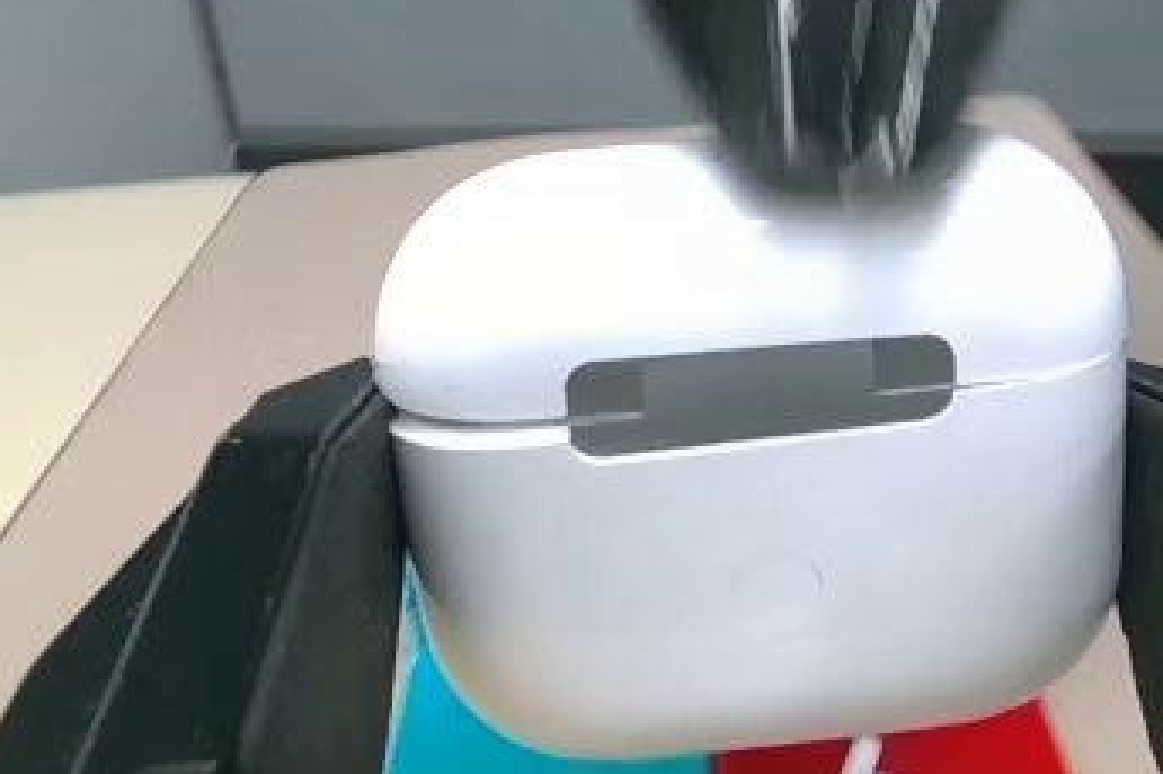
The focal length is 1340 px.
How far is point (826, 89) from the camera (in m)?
0.084
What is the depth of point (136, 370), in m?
0.476
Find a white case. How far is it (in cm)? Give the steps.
Pixel: (752, 498)
Endpoints: (399, 471), (1123, 413)
Size in pixels = sqrt((1123 - 399)^2 + (471 - 413)^2) = 726 px
Actual size ≈ 4.8 cm
Distance = focal length * actual size / size in pixels = 1340 * 4.8 / 726 = 8.9 cm
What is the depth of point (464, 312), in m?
0.084
